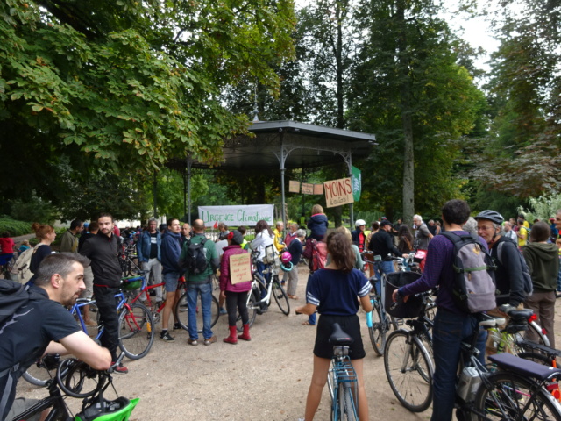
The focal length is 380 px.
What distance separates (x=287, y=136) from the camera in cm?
1310

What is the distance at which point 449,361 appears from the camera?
9.14 ft

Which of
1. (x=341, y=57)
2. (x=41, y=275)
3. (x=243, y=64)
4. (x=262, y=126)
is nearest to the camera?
(x=41, y=275)

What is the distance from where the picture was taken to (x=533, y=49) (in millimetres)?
13188

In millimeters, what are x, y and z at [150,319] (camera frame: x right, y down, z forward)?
(-1845, 1547, 5391)

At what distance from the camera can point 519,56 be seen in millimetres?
13289

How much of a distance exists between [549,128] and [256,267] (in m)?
11.1

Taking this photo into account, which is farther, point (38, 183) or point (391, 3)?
point (391, 3)

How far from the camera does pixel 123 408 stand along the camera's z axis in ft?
6.43

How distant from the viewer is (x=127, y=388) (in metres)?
4.34

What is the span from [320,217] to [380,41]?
48.5 feet

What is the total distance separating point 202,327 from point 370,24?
18204 millimetres

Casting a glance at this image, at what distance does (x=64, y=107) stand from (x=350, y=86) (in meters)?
18.0

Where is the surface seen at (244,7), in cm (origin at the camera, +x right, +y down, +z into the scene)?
(-81, -465, 871)

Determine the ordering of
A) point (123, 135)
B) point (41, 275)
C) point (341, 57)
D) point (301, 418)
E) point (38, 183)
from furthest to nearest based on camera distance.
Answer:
point (341, 57)
point (38, 183)
point (123, 135)
point (301, 418)
point (41, 275)

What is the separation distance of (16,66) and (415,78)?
1771cm

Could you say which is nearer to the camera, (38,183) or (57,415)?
(57,415)

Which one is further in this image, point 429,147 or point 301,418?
point 429,147

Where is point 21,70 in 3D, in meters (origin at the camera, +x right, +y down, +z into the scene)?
(-3.08, -1.66, 4.52)

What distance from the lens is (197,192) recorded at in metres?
38.9

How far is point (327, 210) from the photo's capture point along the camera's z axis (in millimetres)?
26000

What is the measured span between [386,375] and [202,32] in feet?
22.6

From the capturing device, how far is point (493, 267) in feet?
9.18
